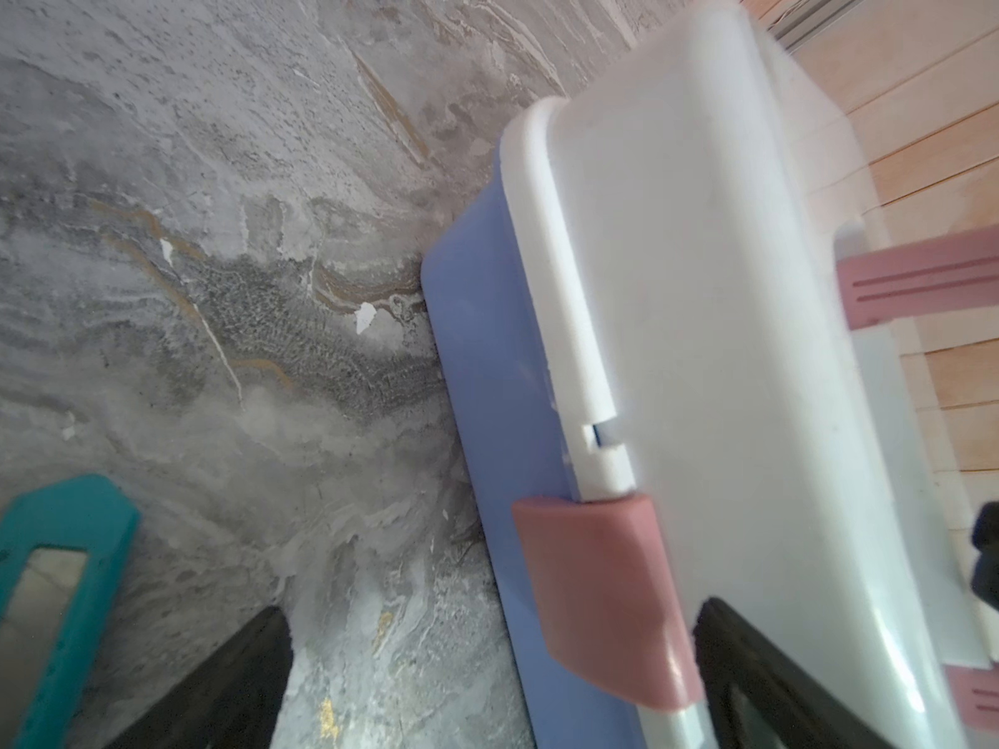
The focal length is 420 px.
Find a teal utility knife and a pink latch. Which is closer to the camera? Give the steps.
Teal utility knife: pixel (32, 583), depth ≈ 9.5 cm
Pink latch: pixel (599, 583), depth ≈ 11.7 cm
Comparison: 9.5 < 11.7
Closer to the camera: teal utility knife
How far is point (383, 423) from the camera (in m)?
0.160
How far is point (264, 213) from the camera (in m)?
0.148
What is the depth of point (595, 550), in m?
0.115
